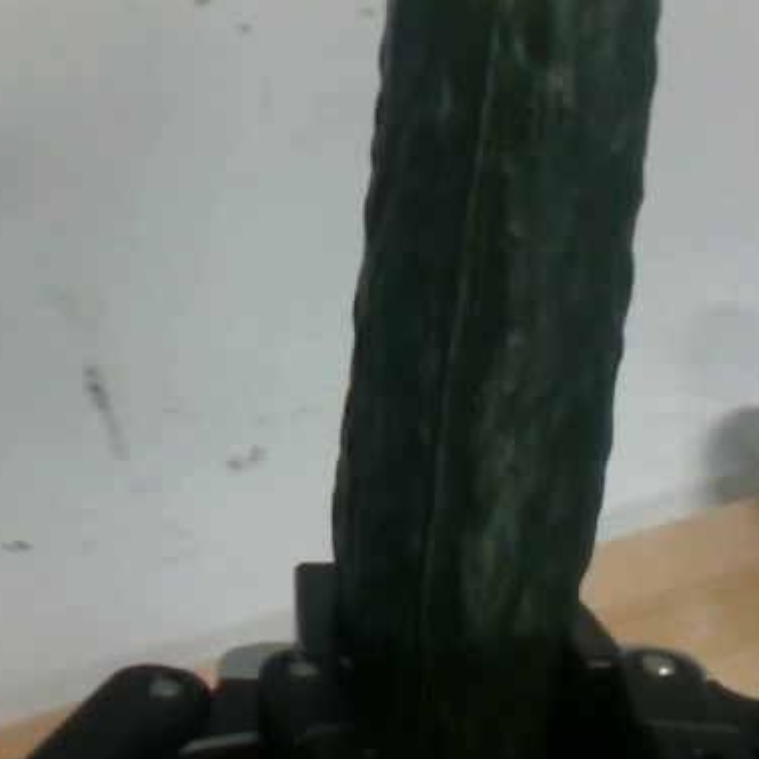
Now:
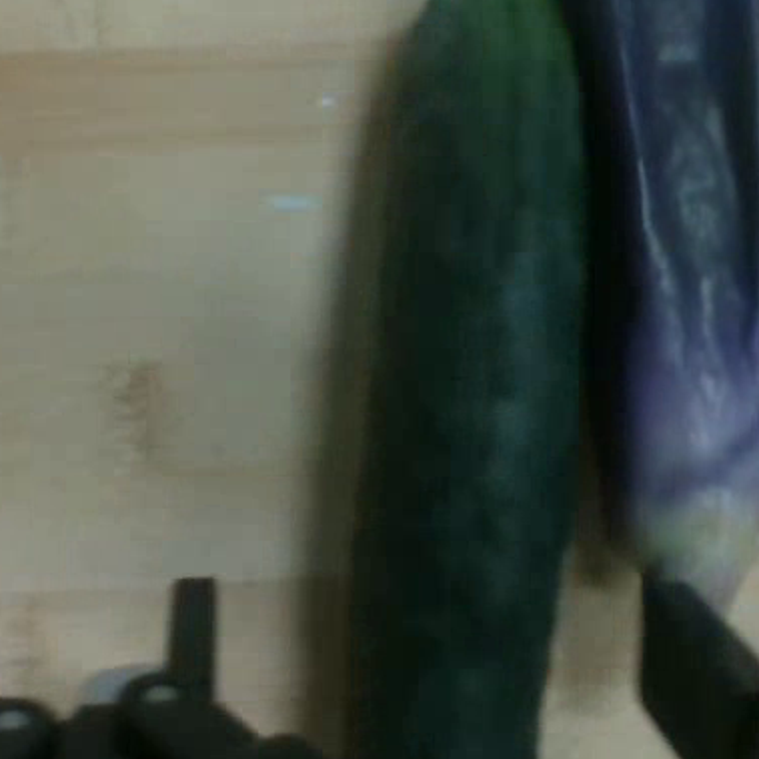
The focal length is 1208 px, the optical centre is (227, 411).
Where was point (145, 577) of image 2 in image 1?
out of view
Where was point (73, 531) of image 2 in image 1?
out of view
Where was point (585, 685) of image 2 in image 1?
out of view
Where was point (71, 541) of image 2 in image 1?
out of view
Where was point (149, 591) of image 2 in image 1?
out of view
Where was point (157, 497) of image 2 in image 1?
out of view
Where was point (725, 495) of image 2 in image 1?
out of view
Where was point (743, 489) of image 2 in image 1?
out of view
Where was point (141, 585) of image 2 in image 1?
out of view
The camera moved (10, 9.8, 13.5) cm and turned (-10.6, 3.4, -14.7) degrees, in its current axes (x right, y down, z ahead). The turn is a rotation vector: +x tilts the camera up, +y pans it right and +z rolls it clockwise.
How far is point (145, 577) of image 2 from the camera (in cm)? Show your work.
Match in image 1: out of view, so can't triangulate
Estimated depth ≈ 25.4 cm
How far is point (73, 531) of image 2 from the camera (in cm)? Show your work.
Match in image 1: out of view, so can't triangulate
Estimated depth ≈ 25.6 cm
